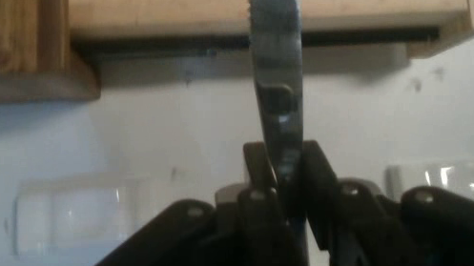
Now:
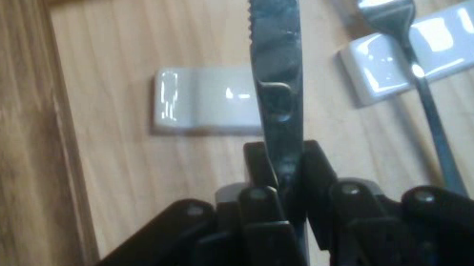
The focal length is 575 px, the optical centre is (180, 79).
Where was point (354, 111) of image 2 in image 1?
out of view
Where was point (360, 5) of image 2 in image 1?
out of view
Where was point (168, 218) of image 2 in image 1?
on the gripper
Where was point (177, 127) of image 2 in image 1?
out of view
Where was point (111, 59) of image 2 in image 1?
out of view
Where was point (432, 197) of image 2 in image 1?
on the gripper
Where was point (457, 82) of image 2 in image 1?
out of view
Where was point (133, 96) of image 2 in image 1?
out of view
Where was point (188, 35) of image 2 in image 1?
out of view
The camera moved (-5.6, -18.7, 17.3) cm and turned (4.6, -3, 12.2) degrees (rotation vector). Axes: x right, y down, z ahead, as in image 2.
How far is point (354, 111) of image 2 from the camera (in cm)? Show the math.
Match in image 1: out of view, so can't triangulate
Estimated depth ≈ 31.0 cm
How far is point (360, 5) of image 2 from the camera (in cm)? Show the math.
Match in image 1: out of view, so can't triangulate
Estimated depth ≈ 30.4 cm
